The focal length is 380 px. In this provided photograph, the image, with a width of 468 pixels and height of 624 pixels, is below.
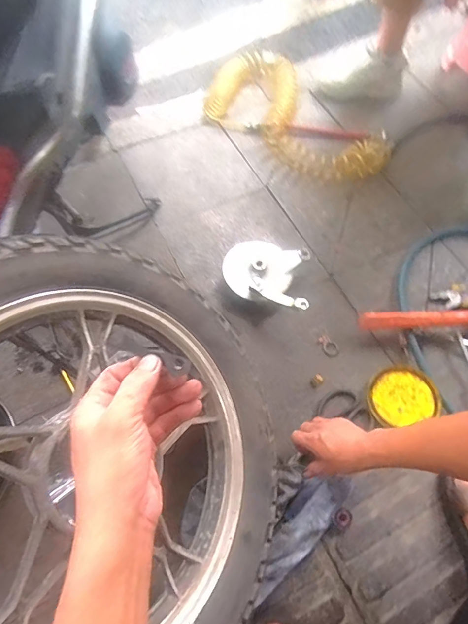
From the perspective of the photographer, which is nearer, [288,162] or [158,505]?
[158,505]

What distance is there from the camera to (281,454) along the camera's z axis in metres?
0.661

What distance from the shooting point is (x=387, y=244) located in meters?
0.909

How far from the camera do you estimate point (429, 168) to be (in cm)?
106.8

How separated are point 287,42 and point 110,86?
27.79 inches

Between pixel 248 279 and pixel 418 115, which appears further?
pixel 418 115

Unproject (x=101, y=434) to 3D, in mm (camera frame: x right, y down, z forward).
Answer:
(-90, 83, 259)

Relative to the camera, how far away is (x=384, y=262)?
0.888 metres

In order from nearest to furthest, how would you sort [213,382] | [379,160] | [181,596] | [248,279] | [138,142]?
1. [181,596]
2. [213,382]
3. [248,279]
4. [379,160]
5. [138,142]

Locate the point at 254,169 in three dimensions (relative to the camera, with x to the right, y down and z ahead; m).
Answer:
(0.055, -0.371, 0.997)

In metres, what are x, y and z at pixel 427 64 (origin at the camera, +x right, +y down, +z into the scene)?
(0.590, -0.752, 1.162)

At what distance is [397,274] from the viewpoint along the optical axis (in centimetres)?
87.4

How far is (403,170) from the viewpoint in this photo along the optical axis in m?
1.061

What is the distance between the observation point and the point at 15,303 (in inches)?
16.81

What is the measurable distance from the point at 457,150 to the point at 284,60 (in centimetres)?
56.3

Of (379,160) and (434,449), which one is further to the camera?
(379,160)

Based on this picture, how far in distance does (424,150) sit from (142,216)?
2.639 ft

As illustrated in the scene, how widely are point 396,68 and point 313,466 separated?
1041mm

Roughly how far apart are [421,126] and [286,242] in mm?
582

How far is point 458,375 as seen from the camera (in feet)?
2.488

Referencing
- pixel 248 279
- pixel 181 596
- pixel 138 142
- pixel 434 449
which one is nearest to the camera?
pixel 434 449

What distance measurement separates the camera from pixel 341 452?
21.94 inches

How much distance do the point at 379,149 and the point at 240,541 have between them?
0.882m
